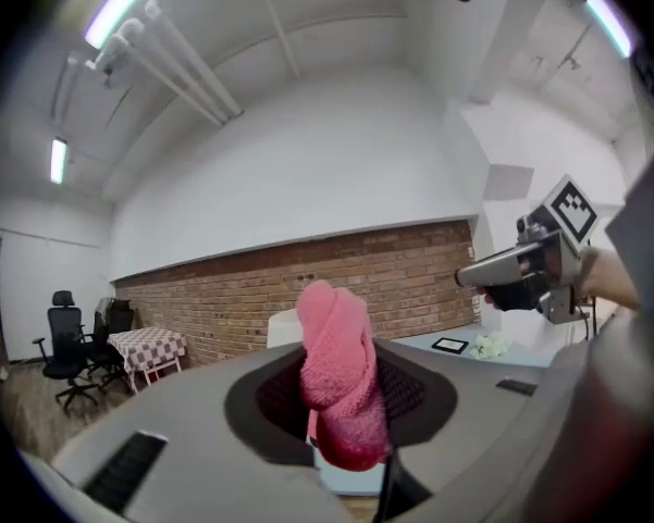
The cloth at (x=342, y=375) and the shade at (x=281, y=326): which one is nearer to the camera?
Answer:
The cloth is closest.
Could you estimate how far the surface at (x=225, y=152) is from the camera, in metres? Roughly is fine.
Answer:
That's 1.10 metres.
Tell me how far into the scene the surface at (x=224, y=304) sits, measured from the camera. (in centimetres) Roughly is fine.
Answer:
Depth: 113 centimetres.
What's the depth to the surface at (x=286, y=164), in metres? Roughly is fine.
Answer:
0.96 metres, roughly.
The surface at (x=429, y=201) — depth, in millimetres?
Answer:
Depth: 778 millimetres.
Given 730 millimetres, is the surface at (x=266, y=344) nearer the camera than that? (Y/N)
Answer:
N.
